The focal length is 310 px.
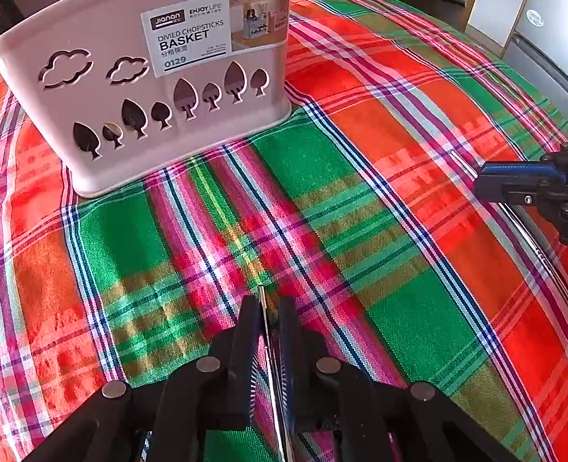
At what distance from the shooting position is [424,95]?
0.200 m

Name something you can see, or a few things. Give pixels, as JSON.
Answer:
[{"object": "thin metal chopstick", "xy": [260, 296]}]

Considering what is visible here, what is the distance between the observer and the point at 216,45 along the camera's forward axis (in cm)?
12.0

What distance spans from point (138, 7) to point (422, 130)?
17.9cm

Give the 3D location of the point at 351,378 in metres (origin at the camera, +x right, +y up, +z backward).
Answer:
(0.018, -0.039, -0.073)

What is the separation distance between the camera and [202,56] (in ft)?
0.400

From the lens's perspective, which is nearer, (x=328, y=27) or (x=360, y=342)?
(x=360, y=342)

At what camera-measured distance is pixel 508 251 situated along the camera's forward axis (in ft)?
0.470

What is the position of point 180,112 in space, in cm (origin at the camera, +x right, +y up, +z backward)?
(-5.4, 6.2, -14.5)

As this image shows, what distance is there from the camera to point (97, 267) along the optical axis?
0.129 metres

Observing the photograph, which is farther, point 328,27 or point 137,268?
point 328,27

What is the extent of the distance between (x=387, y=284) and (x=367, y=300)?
0.042 feet

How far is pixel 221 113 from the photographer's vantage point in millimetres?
158

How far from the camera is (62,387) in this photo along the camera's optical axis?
0.100 meters

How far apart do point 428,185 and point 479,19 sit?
2917 millimetres

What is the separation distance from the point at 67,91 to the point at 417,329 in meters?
0.190

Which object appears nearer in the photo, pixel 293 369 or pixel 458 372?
pixel 293 369

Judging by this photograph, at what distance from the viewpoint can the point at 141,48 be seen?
103 mm
